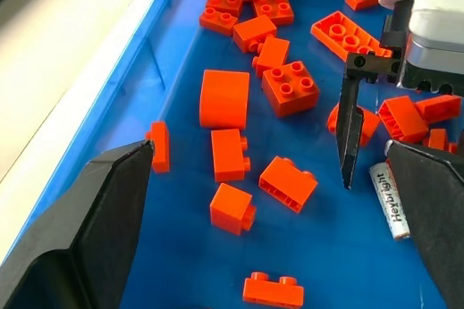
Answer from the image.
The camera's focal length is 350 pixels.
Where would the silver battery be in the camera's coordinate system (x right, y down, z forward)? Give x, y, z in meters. (0.082, 0.025, 0.201)
